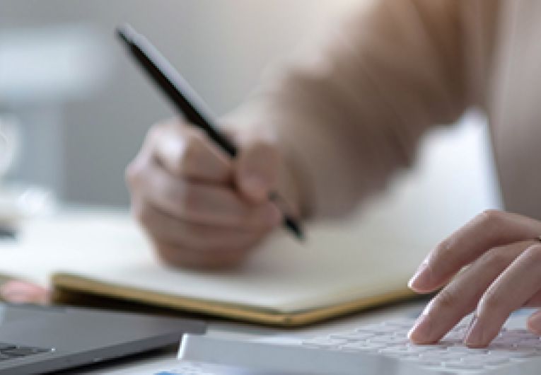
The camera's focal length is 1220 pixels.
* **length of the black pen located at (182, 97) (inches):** 5.3
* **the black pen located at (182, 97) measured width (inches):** 0.4
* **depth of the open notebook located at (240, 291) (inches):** 21.0
